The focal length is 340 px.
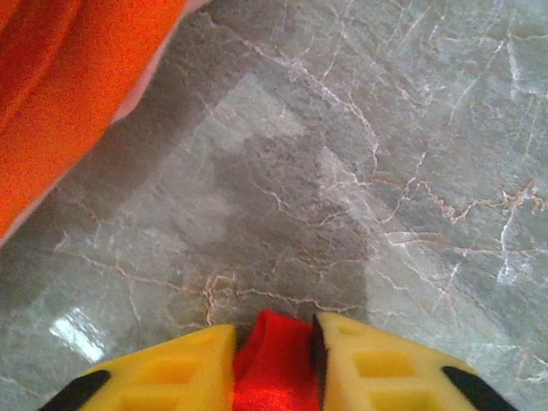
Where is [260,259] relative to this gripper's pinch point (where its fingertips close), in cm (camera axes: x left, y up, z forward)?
(0.4, 2.0, 0.0)

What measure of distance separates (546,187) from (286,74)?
0.258 feet

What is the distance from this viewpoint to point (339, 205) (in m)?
0.093

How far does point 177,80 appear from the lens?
89 mm

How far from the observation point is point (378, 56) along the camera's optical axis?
89 mm

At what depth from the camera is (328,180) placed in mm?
92

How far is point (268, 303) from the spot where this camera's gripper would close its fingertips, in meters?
0.008

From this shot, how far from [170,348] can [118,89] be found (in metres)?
0.054

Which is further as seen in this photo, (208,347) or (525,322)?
(525,322)

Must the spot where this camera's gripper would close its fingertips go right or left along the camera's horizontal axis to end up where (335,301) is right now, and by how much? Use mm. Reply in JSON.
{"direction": "right", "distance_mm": 17}

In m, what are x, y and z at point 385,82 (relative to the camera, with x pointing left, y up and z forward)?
(-0.031, 0.033, 0.090)

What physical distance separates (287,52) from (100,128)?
0.168 ft

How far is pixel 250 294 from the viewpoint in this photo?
0.310 ft

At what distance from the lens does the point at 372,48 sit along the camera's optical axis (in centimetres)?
8.9

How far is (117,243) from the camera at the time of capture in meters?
0.093

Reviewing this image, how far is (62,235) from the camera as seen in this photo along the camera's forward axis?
0.092m

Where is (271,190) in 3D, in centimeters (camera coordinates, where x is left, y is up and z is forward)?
(-0.1, 0.4, 9.2)

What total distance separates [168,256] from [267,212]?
0.099 feet

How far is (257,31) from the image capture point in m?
0.088

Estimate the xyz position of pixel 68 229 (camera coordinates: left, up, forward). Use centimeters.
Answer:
(5.5, -0.6, 9.2)

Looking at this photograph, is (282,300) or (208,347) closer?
(208,347)

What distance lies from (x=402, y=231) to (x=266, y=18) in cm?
6.8

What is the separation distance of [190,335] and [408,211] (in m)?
0.066
